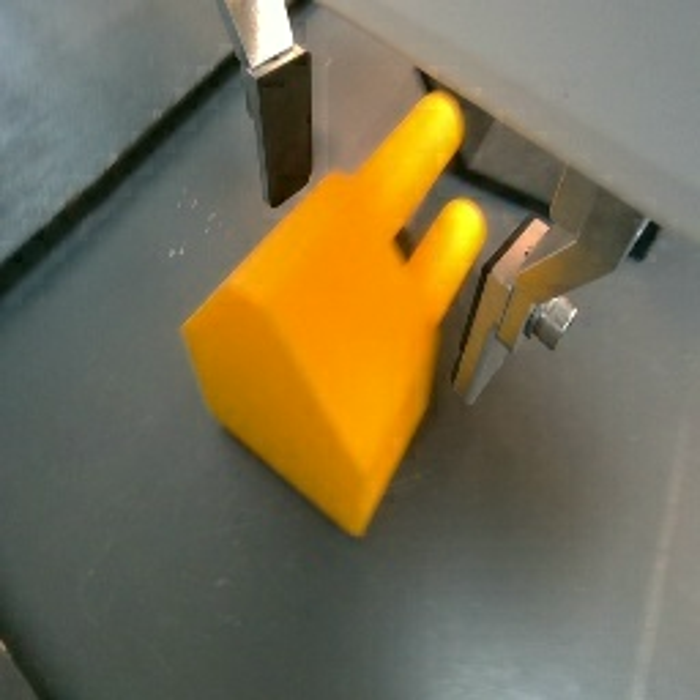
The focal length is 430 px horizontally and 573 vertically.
how much farther is the point at (608, 414) compared to the point at (397, 272)
Answer:
Roughly 0.027 m
Need to know the nearer one: the point at (605, 203) or the point at (682, 526).
Answer:
The point at (605, 203)
Compute the norm of the vector from the point at (157, 184) to the point at (397, 272).
Answer:
Roughly 0.152 m
In terms of distance to the camera, which is greater: the point at (269, 105) or the point at (157, 184)?
Answer:
The point at (157, 184)
